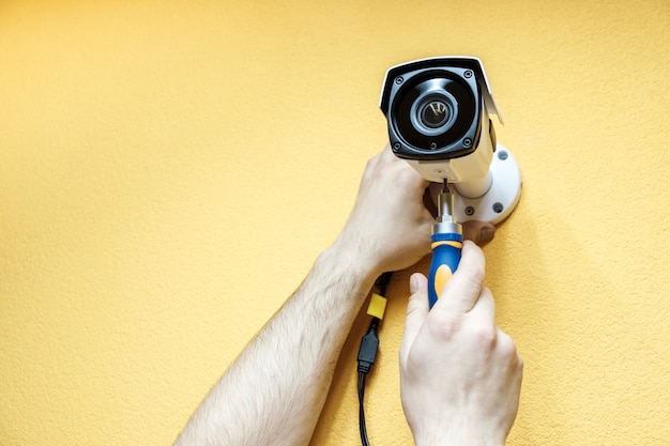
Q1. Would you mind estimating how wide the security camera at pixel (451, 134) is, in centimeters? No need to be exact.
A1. 8

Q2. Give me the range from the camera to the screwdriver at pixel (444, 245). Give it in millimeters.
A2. 799

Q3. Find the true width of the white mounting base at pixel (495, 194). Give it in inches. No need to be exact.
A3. 3

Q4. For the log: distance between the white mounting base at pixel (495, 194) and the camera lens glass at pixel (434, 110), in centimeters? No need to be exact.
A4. 17

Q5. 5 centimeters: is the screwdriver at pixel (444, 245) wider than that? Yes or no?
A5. No.

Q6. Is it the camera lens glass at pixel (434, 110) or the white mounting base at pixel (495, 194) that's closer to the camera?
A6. camera lens glass

